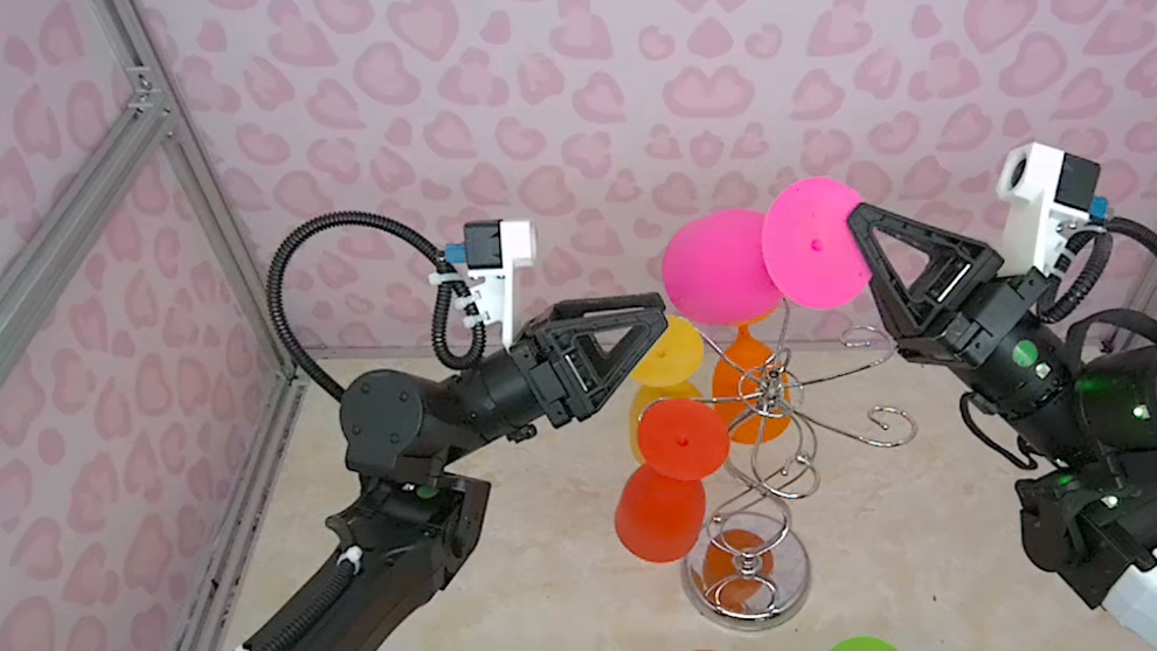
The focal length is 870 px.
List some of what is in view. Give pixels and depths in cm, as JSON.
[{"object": "chrome wire glass rack", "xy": [749, 572], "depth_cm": 98.6}]
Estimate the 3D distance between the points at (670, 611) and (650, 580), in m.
0.044
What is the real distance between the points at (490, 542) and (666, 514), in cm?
30.8
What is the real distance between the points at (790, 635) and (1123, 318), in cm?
55.5
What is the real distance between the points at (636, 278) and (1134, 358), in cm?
78.4
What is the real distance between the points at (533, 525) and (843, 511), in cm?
37.4
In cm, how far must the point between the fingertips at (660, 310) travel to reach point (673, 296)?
3.6
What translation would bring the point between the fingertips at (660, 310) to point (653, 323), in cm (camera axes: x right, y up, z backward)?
-0.5, -1.3, 3.6
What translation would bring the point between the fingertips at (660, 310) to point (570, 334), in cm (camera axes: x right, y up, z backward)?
-5.9, -2.2, 4.9
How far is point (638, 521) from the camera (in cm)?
82.6
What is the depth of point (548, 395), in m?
0.587
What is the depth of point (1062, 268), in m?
0.530
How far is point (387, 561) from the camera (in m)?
0.564
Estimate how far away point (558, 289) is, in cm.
118.0
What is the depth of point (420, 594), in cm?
59.3
